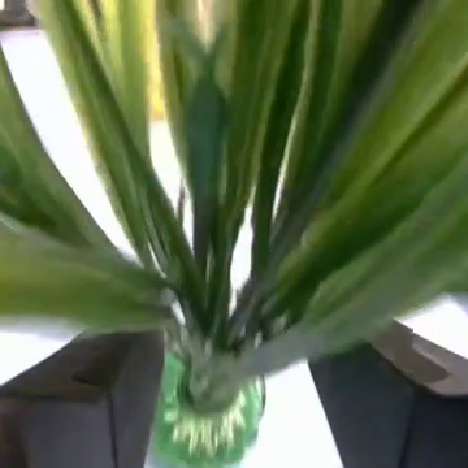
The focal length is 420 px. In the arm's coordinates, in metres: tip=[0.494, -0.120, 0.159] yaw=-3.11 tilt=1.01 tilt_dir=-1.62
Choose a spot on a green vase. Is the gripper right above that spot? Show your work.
Green vase: pixel (200, 440)
Spot straight below the gripper: (243, 301)
Error right in the picture ≈ 0.002 m
Error up in the picture ≈ -0.013 m
Picture right, in the arm's axes = (cos(yaw), sin(yaw)) = (cos(-3.11), sin(-3.11)) = (-1.000, -0.032)
Picture up, in the arm's axes = (-sin(yaw), cos(yaw)) = (0.032, -1.000)
Move = error right × picture right + error up × picture up = 0.002 × (-1.000, -0.032) + (-0.013) × (0.032, -1.000) = (-0.002, 0.013) m
Target = tip + move = (0.494, -0.120) + (-0.002, 0.013) = (0.492, -0.107) m
Length of the move = √((-0.002)² + 0.013²) = 0.013 m
Lined up (within 0.02 m)? 0.013 < 0.02, so yes
